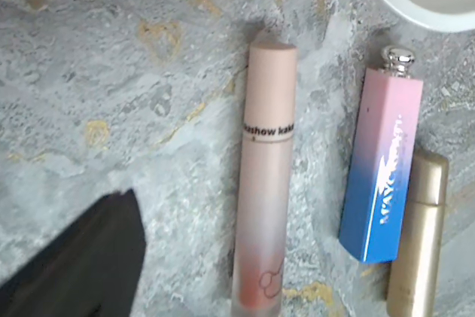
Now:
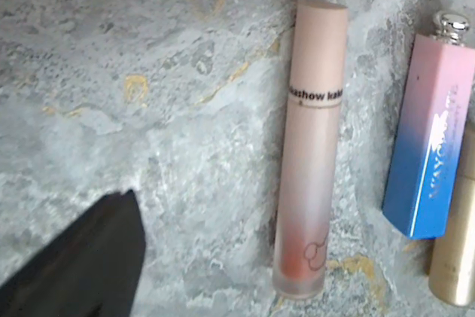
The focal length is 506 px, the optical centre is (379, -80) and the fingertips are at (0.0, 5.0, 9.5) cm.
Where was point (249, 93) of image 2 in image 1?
[206, 132]
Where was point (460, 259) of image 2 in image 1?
[414, 281]
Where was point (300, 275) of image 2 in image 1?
[257, 303]
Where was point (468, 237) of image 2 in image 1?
[421, 259]
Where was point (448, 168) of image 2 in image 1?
[398, 194]
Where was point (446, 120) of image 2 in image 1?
[396, 149]
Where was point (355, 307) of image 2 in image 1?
out of view
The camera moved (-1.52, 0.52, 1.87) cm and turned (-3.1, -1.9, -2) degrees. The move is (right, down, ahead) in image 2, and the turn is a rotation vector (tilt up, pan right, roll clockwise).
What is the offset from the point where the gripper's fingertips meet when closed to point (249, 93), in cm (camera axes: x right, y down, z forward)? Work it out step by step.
Same point in image 1: (206, 132)
Lens distortion: small
Without the rotation = (206, 132) rotated by (3.1, 1.9, 2) degrees = (221, 93)
Disparity in x = 221 - 249 = -28 px
Pixels from centre = 221 - 379 = -158 px
Depth = (focal length * move right - pixels from centre * move ahead) / disparity = (506 * (-1.52) - (-158) * 1.87) / (-28) = (-769.12 - (-295.46)) / (-28) = -473.66 / (-28) = 16.9 cm
Right of the camera ~ -4.3 cm
Down from the camera ~ 5.4 cm
From the fingertips = (right, down, depth) - fingertips = (-4.3, 5.4, 16.9) - (0.0, 5.0, 9.5) = (-4.3, 0.4, 7.4) cm
Between the fingers? no
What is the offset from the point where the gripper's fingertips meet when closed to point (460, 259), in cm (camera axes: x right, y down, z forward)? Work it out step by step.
Same point in image 1: (414, 281)
Lens distortion: small
Without the rotation = (414, 281) rotated by (3.1, 1.9, 2) degrees = (418, 243)
Disparity in x = 418 - 460 = -42 px
Pixels from centre = 418 - 379 = 39 px
Depth = (focal length * move right - pixels from centre * move ahead) / disparity = (506 * (-1.52) - 39 * 1.87) / (-42) = (-769.12 - 72.93) / (-42) = -842.05 / (-42) = 20.0 cm
Right of the camera ~ 3.2 cm
Down from the camera ~ 12.5 cm
From the fingertips = (right, down, depth) - fingertips = (3.2, 12.5, 20.0) - (0.0, 5.0, 9.5) = (3.2, 7.5, 10.5) cm
Between the fingers? no
